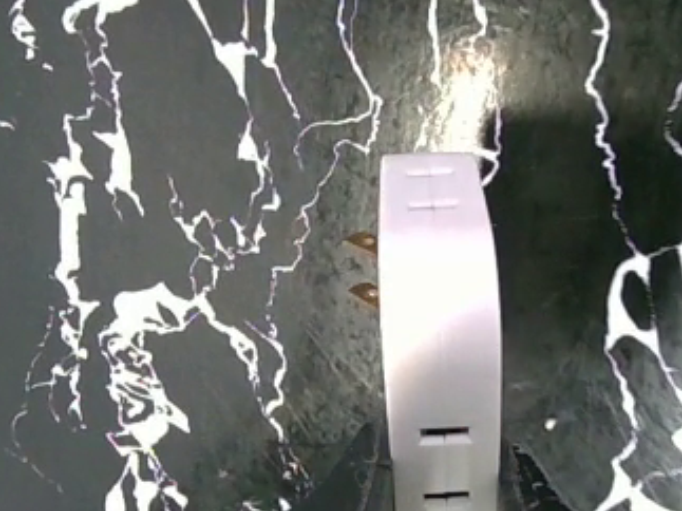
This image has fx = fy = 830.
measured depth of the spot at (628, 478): 18.9 cm
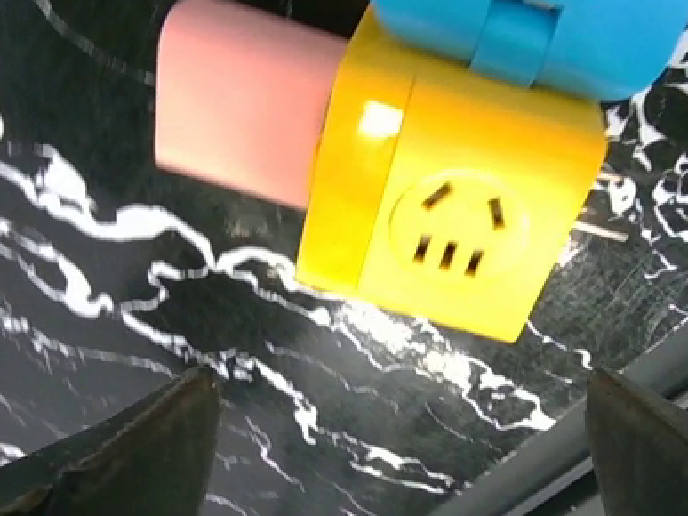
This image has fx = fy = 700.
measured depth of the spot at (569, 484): 30.2 cm
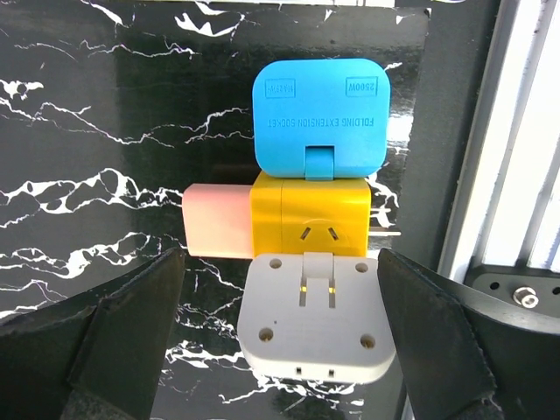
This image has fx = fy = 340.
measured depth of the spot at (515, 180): 21.0 cm
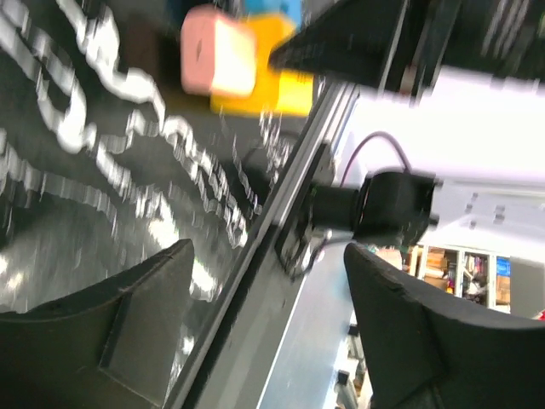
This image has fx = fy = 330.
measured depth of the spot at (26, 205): 14.5 cm
